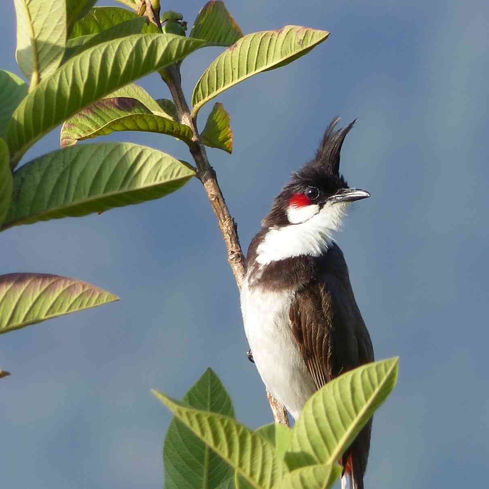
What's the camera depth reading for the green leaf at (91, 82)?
43.8 centimeters
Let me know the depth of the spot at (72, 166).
43.6 centimeters
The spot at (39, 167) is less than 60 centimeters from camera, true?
yes
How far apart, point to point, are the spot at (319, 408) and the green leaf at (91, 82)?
14.9 centimeters
